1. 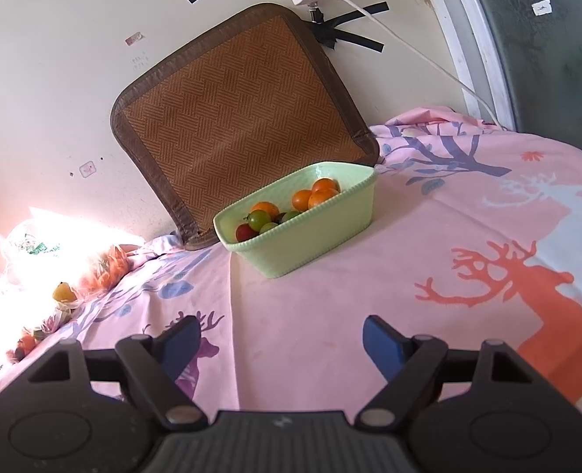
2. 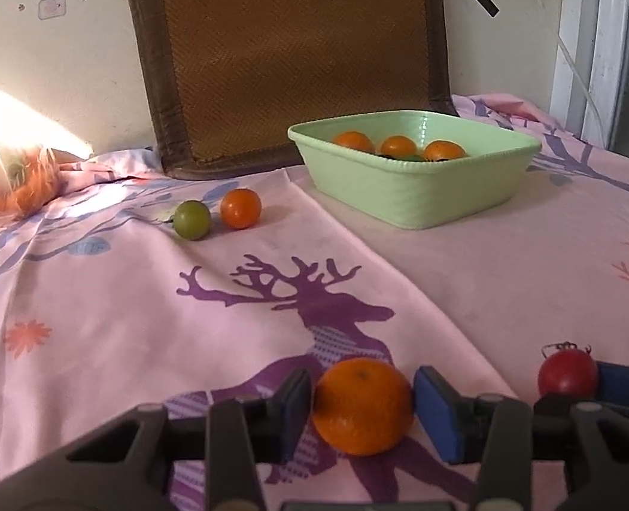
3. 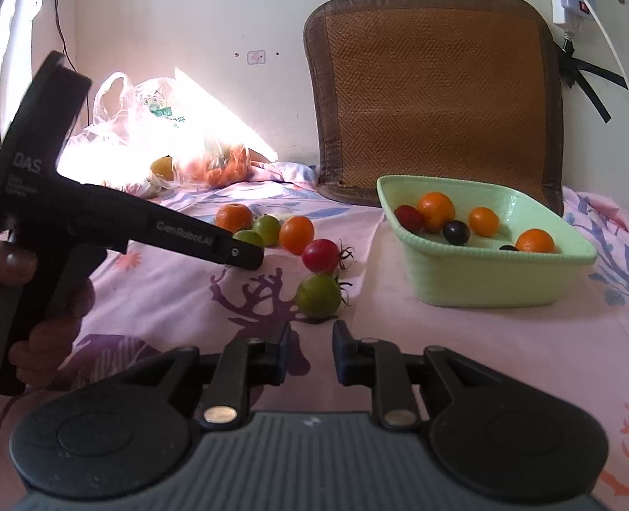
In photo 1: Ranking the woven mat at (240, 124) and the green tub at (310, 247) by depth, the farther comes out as the woven mat.
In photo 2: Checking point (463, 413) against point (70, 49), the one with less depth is point (463, 413).
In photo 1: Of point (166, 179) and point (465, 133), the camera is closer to point (465, 133).
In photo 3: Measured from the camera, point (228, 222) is 11.0 inches away.
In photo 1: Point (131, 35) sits 17.6 inches from the camera.
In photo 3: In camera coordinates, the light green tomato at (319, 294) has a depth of 7.0 inches.
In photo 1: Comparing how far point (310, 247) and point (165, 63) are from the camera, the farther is point (165, 63).
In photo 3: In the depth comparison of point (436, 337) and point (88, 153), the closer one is point (436, 337).
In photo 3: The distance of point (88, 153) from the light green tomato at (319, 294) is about 19.7 inches.
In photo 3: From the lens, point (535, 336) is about 6.3 inches away.
